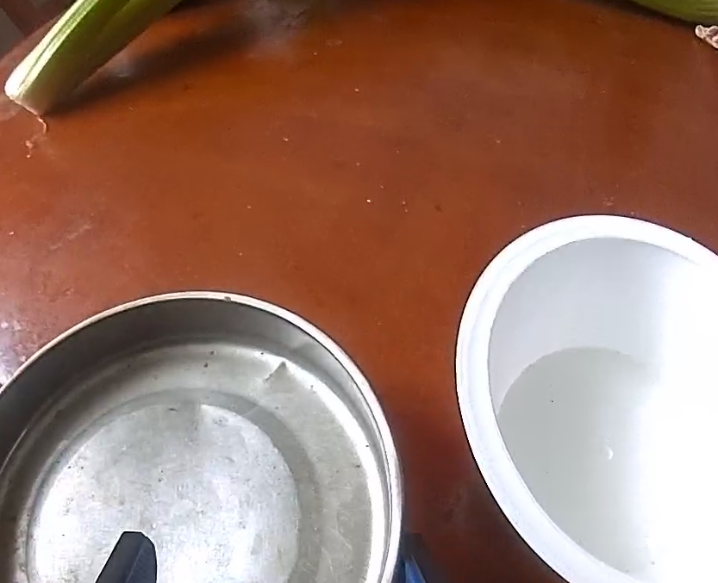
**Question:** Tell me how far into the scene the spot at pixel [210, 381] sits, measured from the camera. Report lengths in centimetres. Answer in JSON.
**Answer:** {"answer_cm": 15.4}

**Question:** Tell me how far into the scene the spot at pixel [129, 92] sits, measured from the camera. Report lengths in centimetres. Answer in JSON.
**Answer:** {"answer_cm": 30.7}

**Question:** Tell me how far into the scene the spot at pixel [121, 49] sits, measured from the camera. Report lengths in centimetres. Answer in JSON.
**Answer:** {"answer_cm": 32.1}

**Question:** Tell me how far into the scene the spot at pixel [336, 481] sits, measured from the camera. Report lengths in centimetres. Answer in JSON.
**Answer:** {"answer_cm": 13.0}

